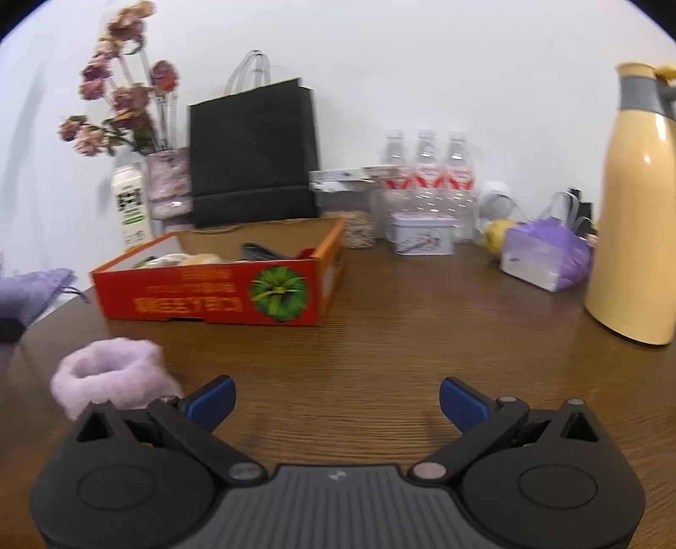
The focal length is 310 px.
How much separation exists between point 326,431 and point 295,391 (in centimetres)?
4.9

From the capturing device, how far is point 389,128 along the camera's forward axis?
56.5 centimetres

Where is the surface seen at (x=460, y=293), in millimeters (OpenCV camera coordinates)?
(151, -14, 372)

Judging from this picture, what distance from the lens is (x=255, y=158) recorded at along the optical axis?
0.523 m

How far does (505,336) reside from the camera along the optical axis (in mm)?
276

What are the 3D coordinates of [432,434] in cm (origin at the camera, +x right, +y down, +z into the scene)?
(5.9, 8.3, 18.2)

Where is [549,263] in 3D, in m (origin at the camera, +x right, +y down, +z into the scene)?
(0.283, -0.056, 0.353)

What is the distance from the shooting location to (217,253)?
0.545 meters

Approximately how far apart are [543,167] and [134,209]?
900mm

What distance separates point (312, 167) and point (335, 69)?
23.9 centimetres

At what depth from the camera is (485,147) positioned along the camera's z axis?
21.43 inches

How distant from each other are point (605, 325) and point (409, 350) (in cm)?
25.1

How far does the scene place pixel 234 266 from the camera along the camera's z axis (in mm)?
296

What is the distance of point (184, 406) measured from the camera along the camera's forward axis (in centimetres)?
9.2

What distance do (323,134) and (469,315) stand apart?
49.0cm

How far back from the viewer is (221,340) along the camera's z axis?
304 millimetres

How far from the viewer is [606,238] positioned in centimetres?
25.5

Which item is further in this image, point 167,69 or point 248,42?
point 248,42

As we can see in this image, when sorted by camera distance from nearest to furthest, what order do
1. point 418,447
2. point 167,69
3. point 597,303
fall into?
point 418,447
point 597,303
point 167,69

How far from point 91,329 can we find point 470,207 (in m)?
0.685

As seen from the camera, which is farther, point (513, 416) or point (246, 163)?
point (246, 163)

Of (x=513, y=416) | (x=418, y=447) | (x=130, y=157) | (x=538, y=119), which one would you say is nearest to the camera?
(x=513, y=416)

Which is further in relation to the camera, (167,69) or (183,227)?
(183,227)
